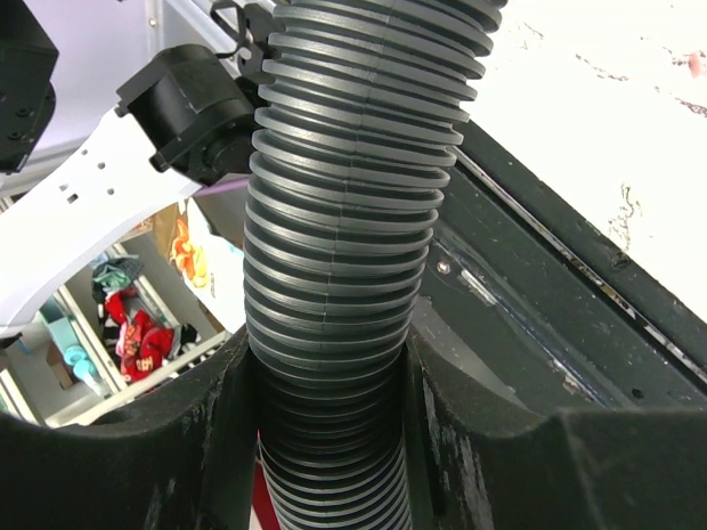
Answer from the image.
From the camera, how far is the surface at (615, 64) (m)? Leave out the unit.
0.224

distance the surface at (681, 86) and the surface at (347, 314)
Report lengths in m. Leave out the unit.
0.215

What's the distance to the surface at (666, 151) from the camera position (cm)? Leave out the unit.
22.5

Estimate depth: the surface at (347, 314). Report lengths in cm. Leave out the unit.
9.5

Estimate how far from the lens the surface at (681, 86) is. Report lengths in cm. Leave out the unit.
20.9

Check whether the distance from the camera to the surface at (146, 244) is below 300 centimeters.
yes

